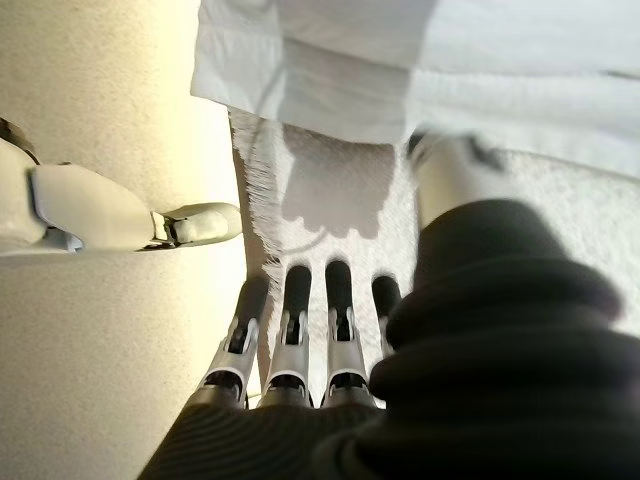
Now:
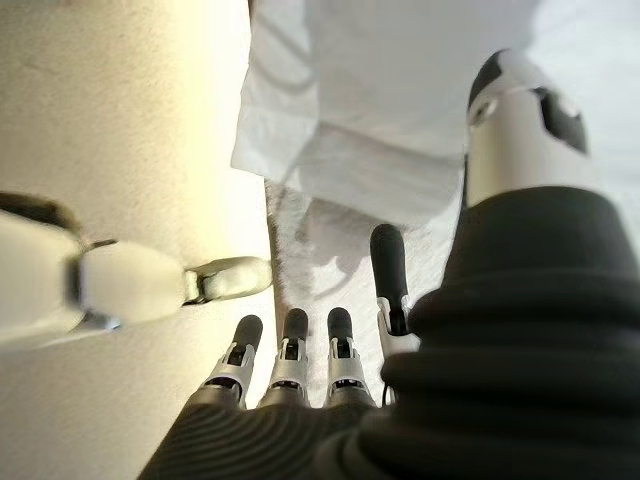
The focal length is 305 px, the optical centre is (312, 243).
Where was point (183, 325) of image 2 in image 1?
[156, 270]
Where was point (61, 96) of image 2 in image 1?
[6, 25]
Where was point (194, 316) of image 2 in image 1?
[167, 261]
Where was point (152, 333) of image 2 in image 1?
[125, 277]
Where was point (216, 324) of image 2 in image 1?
[189, 269]
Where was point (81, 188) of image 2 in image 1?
[35, 127]
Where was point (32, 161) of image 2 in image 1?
out of view
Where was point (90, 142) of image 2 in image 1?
[40, 76]
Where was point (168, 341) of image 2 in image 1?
[141, 286]
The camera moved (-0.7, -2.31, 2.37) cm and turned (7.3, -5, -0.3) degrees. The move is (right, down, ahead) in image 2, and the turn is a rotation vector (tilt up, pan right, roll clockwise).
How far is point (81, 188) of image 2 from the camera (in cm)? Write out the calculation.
Same point in image 1: (35, 127)
Lens distortion: small
With the camera's turn undone = (35, 127) rotated by (-7.3, 5, 0.3) degrees = (89, 175)
Shift in y = 175 - 188 = -13 px
Pixels from centre = 175 - 243 = -68 px
Depth = (focal length * move down - pixels from centre * move ahead) / shift = (305 * (-2.31) - (-68) * 2.37) / (-13) = (-704.55 - (-161.16)) / (-13) = -543.39 / (-13) = 41.8 cm
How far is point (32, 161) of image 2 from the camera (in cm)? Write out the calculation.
Same point in image 1: out of view, so can't triangulate
Depth ~ 40.0 cm
